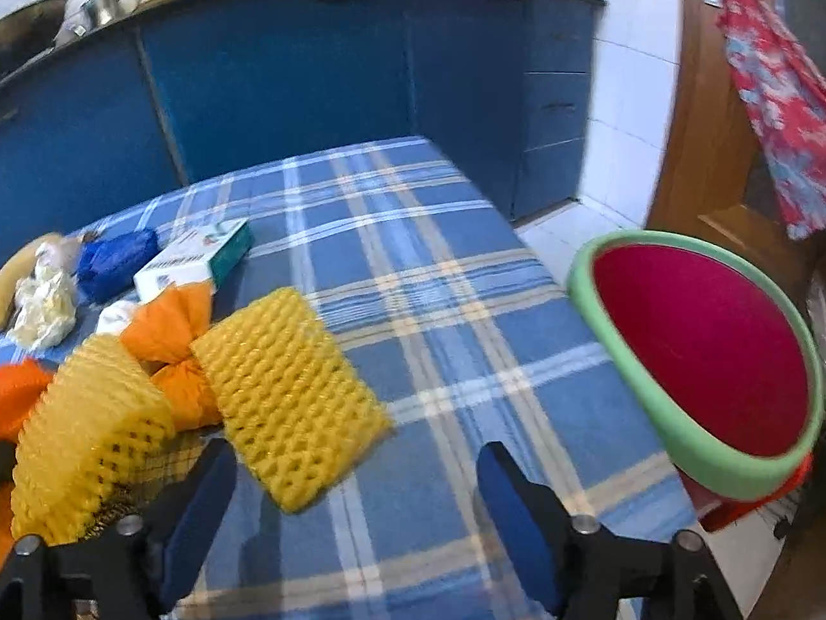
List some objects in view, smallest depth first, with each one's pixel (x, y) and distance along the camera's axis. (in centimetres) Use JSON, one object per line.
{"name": "yellow foam fruit net", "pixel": [87, 441], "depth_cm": 10.5}
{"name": "yellow foam fruit net", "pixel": [298, 415], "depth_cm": 15.1}
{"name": "orange cloth", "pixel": [163, 330], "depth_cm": 16.9}
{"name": "crumpled white plastic wrapper", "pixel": [115, 317], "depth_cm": 17.4}
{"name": "crumpled white plastic wrapper", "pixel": [45, 301], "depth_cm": 21.7}
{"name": "blue plastic bag", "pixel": [106, 268], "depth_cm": 24.6}
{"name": "crumpled white plastic wrapper", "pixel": [64, 254], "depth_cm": 28.7}

